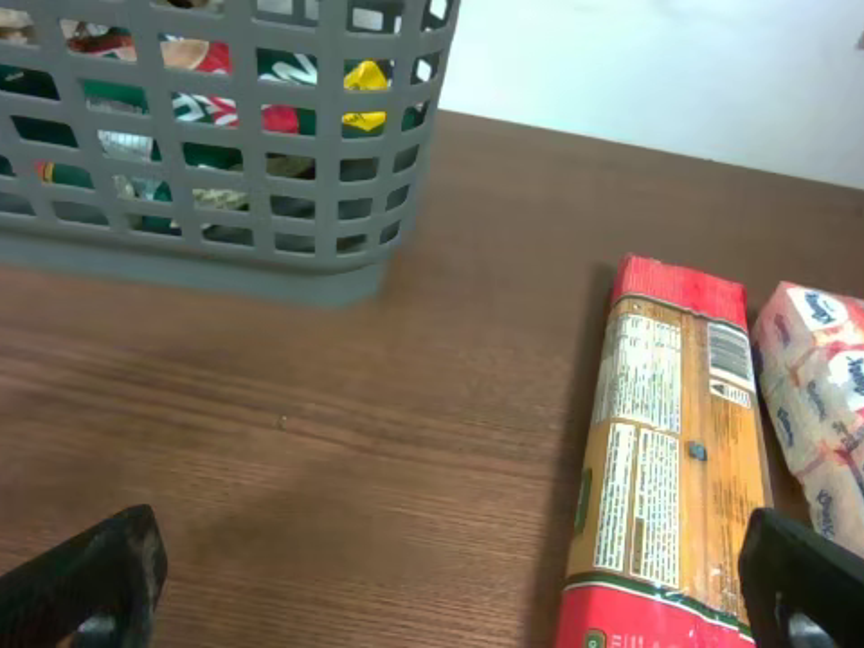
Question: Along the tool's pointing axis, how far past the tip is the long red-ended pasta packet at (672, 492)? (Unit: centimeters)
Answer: 12

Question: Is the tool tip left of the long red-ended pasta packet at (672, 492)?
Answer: yes

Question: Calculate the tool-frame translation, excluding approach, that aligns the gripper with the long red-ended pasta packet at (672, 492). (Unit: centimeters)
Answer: 9 to the right, then 10 down

